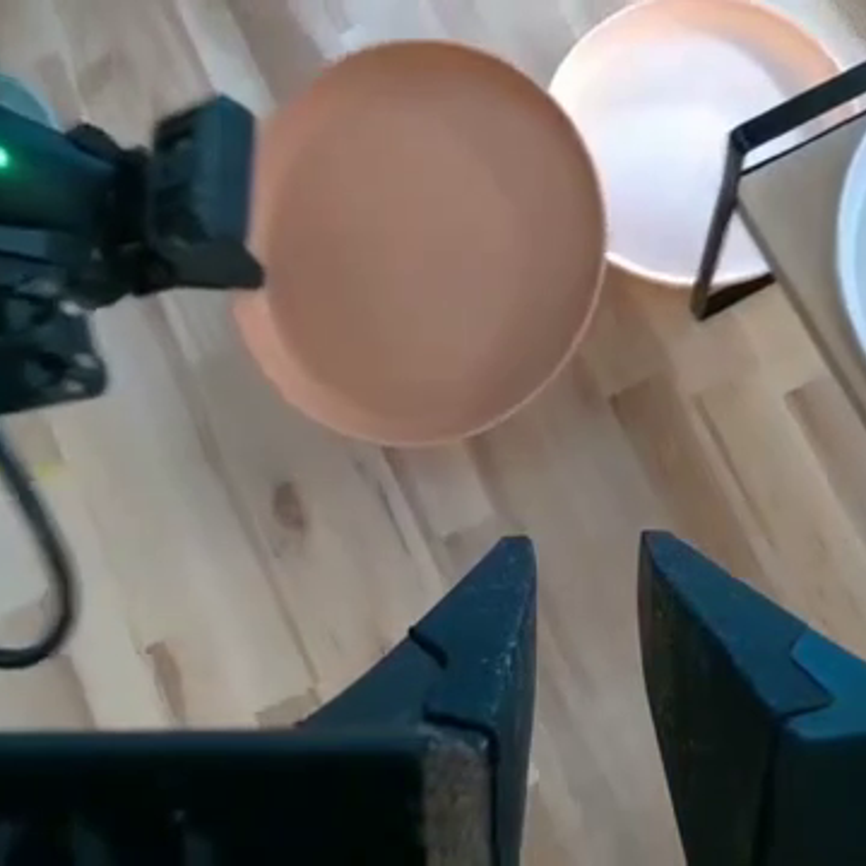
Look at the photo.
### How far in front of the end effector tip, along its axis, is the tan plate seen at (429,241)?
29.5 cm

### left or right for the tan plate seen at (429,241)
left

### In the wrist cam, what up/down offset separates the end effector's pointing axis from the tan plate seen at (429,241)?
1.0 cm up

